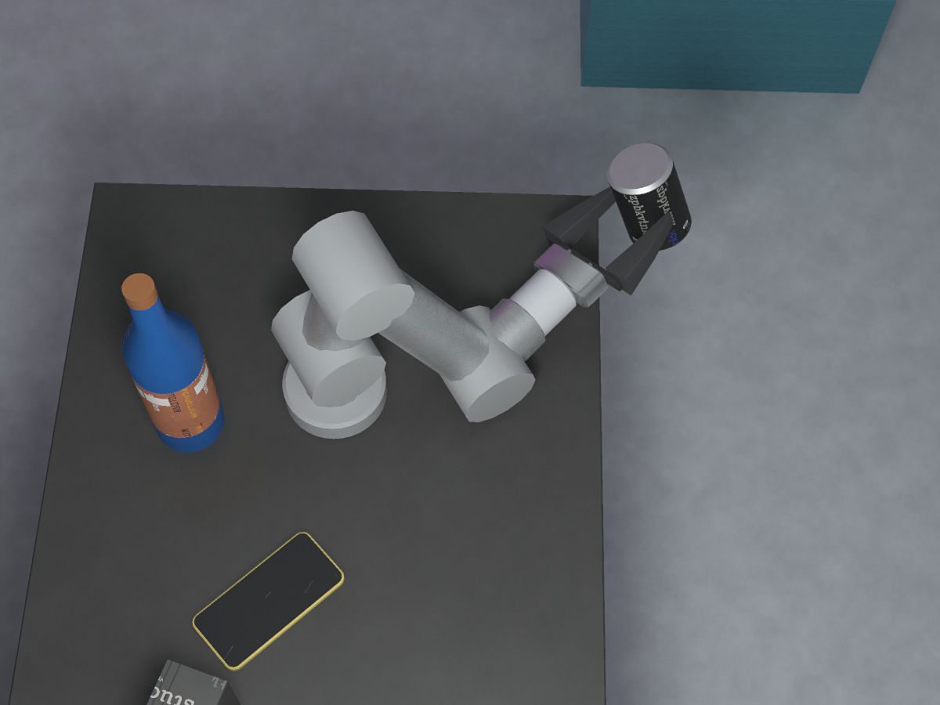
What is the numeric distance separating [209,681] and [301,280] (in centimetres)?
52.8

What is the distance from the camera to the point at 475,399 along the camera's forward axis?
156.3 cm

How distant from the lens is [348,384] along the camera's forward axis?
5.039ft

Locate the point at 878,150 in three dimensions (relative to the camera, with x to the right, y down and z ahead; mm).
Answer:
(731, -361, 2652)

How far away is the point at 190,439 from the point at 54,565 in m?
0.193

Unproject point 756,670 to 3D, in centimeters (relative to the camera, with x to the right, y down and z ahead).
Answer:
(43.0, 47.7, 222.7)

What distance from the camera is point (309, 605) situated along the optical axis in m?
1.535

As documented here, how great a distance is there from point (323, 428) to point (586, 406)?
29.3 cm

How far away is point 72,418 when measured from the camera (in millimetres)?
1636

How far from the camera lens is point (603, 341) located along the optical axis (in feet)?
8.120

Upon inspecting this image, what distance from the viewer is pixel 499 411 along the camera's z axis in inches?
64.03

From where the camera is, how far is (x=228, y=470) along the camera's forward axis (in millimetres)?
1611

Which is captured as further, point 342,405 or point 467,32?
point 467,32

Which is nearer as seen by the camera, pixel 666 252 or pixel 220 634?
pixel 220 634

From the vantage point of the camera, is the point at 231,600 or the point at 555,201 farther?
the point at 555,201

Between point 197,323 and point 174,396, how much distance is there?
213 mm

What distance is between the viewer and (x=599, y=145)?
2652 millimetres
